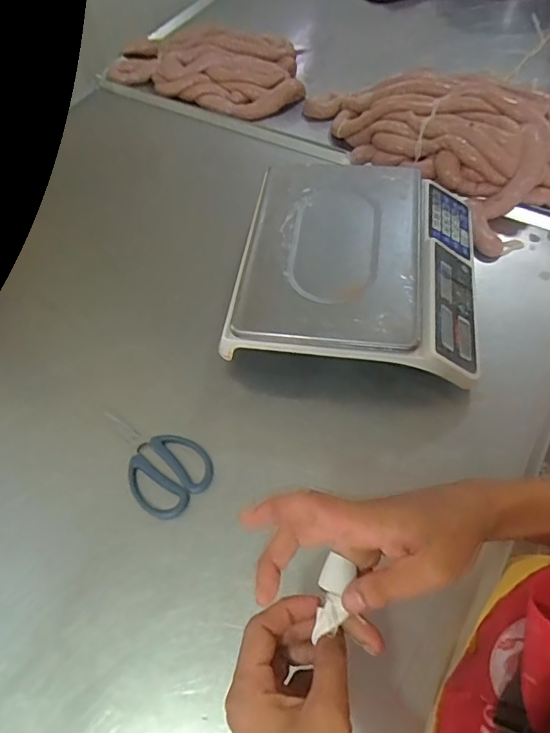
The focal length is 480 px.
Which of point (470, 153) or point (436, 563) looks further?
point (470, 153)

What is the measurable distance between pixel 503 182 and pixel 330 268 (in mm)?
357

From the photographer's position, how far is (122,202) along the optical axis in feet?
2.388

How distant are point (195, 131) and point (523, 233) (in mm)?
609

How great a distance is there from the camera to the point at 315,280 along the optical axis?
0.618 meters

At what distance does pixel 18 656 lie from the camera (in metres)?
0.512

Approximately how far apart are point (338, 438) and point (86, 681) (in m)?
0.380

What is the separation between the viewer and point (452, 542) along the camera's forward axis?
311 millimetres

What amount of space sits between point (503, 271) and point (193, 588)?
2.006 feet

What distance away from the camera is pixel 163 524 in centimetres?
57.1

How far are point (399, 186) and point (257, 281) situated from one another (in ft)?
0.842

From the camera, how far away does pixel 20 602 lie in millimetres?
538

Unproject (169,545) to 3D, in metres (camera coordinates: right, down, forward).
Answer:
(-0.122, 0.207, 0.561)

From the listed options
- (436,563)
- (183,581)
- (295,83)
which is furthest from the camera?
(295,83)

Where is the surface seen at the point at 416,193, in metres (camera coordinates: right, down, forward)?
(0.197, -0.242, 0.676)

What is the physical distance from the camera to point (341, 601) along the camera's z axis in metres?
0.321

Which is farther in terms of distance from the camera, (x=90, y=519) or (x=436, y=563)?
(x=90, y=519)

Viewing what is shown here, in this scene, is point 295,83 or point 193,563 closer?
point 193,563

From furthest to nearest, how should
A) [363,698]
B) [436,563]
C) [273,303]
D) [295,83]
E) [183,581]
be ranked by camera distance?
[295,83] → [273,303] → [183,581] → [363,698] → [436,563]

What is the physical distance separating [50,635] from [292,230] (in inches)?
22.10

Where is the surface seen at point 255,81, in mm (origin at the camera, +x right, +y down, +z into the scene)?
(-38, -548, 932)

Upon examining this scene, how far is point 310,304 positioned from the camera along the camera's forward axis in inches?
23.61

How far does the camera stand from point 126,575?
0.551 metres
